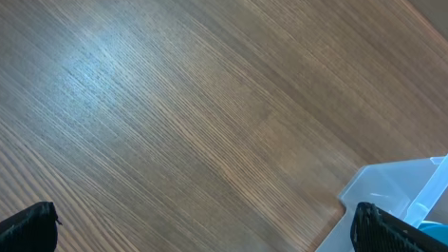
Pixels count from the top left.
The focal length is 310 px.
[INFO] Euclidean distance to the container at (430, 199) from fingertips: 0.25 m
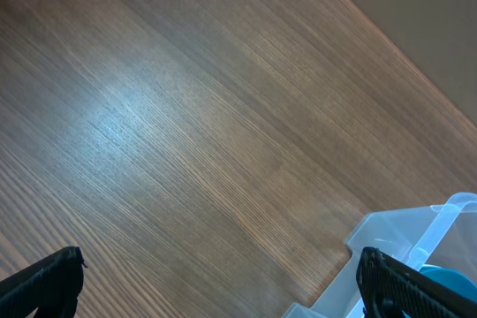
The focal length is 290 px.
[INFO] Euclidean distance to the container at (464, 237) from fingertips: 0.35 m
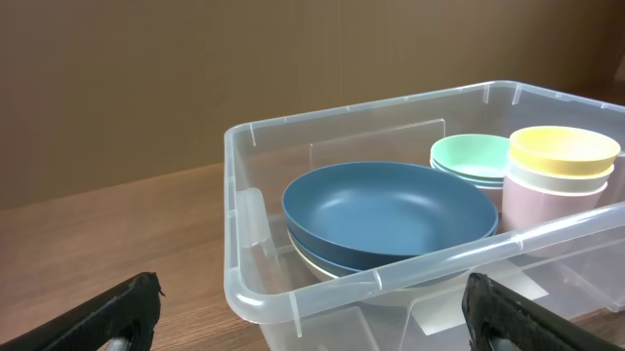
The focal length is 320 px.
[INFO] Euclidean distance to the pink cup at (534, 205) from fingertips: 0.27 m
